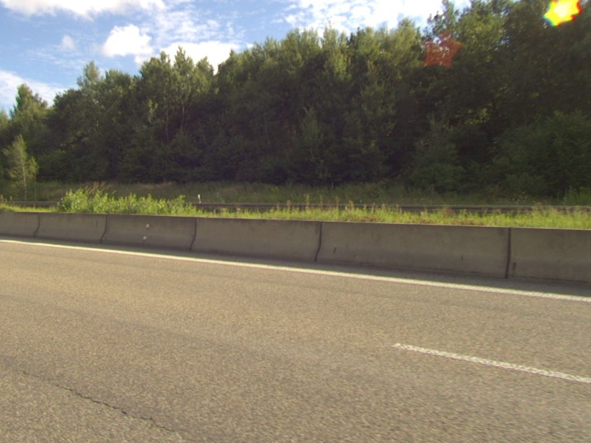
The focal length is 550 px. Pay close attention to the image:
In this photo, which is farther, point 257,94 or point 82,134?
point 82,134

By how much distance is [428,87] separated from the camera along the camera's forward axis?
174 ft

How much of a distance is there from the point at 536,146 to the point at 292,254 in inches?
1256

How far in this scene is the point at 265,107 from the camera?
55721mm

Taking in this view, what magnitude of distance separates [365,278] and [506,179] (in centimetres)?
3426

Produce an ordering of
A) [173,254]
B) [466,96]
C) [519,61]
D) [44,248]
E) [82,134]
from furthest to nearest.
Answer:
[82,134] > [466,96] > [519,61] > [44,248] > [173,254]

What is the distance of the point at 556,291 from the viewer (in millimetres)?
8662

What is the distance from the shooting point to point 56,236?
16252 mm

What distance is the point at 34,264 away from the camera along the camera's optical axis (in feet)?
36.5

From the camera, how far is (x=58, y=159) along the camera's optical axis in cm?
7074

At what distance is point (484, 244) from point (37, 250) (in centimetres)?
1090

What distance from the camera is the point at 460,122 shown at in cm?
5138

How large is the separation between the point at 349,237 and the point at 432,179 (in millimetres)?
32565

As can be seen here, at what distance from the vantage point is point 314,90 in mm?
51081

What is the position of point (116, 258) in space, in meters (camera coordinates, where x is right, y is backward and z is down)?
(-4.15, -12.32, 0.85)

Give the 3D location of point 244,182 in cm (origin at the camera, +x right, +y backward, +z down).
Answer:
(-497, -5255, -363)

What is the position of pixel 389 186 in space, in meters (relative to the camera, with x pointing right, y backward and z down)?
(7.39, -46.00, -2.75)

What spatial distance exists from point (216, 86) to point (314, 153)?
35.3 meters

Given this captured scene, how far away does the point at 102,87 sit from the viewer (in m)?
71.5

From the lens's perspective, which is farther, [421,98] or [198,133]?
[198,133]

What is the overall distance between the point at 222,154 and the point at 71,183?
2428 centimetres

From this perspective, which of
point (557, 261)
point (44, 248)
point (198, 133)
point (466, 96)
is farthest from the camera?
point (198, 133)
